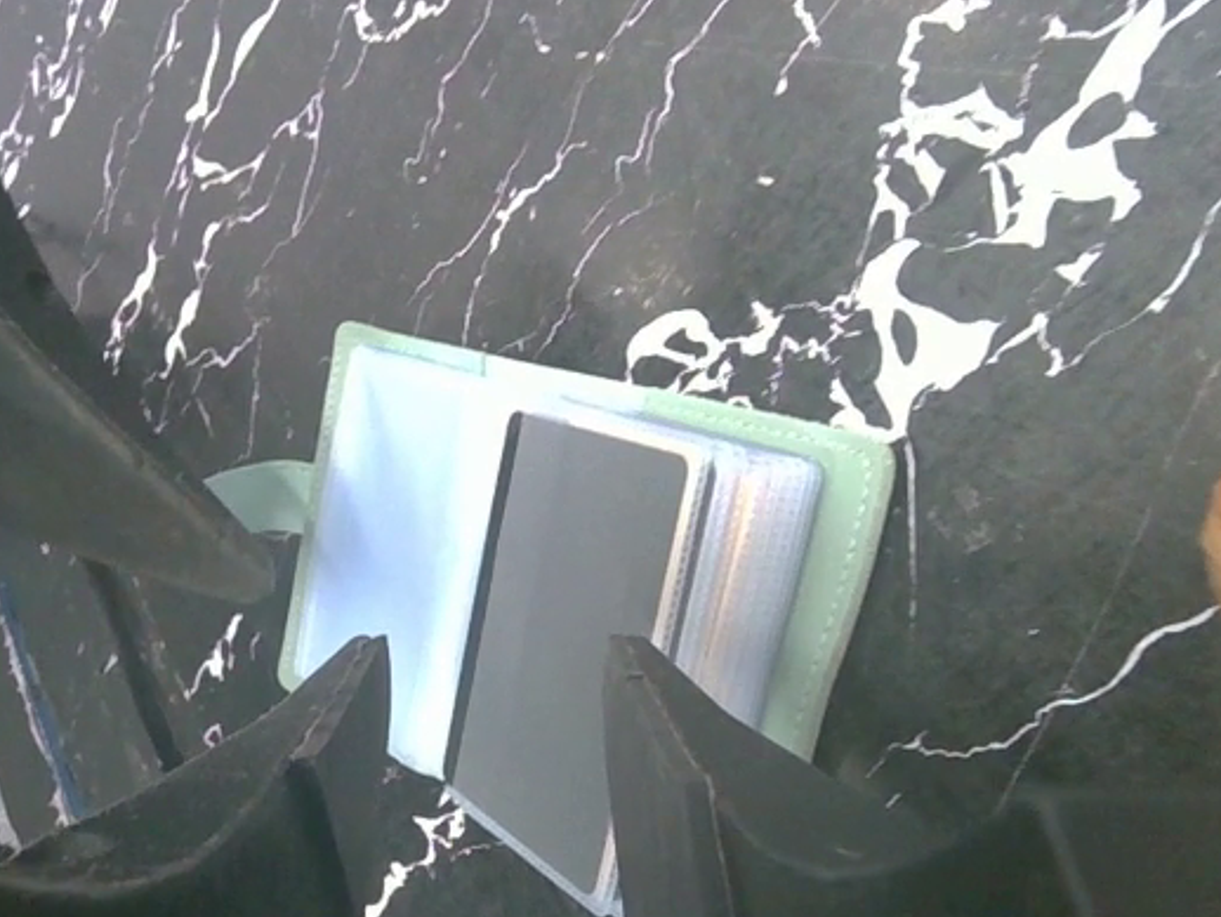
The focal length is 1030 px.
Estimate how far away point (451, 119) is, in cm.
25.7
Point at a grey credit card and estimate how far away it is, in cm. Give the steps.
Position in the image: (599, 496)
Edges: (518, 838), (612, 436)
Size in pixels = sqrt((612 - 518)**2 + (838 - 436)**2) = 413 px
Actual size ~ 8.4 cm
Distance from the camera = focal length * actual size / size in pixels = 1030 * 8.4 / 413 = 20.9 cm
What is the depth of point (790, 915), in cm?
5.4
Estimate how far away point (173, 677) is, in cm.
35.2
